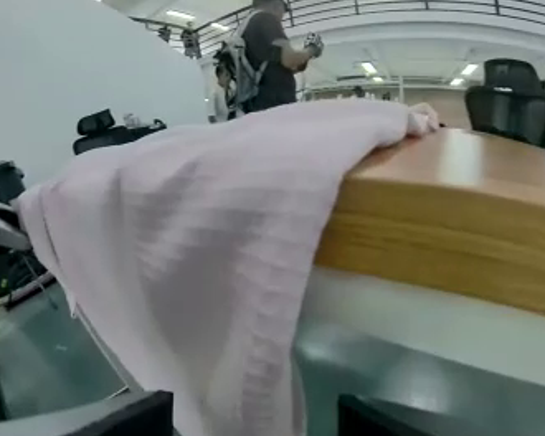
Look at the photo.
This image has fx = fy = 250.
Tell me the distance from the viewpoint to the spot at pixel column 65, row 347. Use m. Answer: 0.93 metres
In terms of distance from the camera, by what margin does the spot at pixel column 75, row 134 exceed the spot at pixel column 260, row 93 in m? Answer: 0.81 metres
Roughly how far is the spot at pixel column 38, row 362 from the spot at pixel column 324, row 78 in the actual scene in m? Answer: 7.13 metres
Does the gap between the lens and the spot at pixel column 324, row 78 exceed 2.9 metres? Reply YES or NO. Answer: YES
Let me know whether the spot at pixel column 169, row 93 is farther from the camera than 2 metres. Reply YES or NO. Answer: YES
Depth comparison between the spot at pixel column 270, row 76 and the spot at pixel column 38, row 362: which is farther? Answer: the spot at pixel column 270, row 76
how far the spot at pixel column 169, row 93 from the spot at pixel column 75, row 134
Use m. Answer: 1.72 metres
